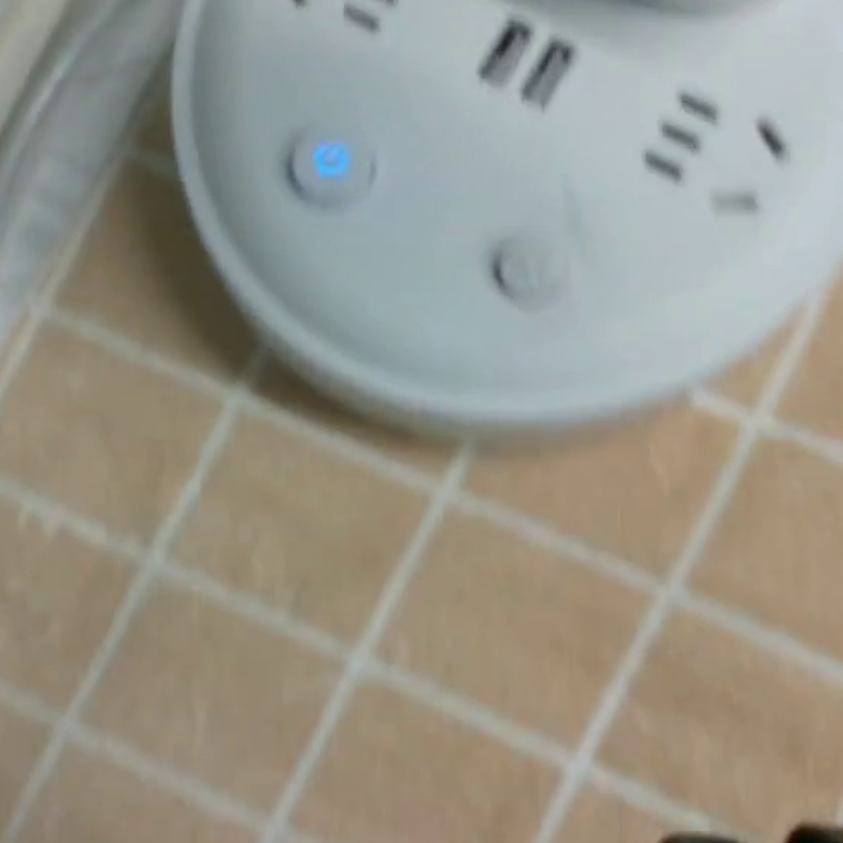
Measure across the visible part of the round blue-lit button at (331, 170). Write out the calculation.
Physical size ≈ 1.6 cm
Edge pixels: (290, 170), (374, 170)
Apparent size = 374 − 290 = 84 px
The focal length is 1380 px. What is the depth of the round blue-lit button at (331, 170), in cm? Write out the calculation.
Distance from the camera = focal length × physical size ÷ apparent size = 1380 × 1.6 ÷ 84 = 26.3 cm
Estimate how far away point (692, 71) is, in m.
0.26
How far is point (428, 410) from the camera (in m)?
0.26
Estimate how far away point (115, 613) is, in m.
0.29
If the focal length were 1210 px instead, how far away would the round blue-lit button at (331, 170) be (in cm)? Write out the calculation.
Distance from the camera = focal length × physical size ÷ apparent size = 1210 × 1.6 ÷ 84 = 23.0 cm
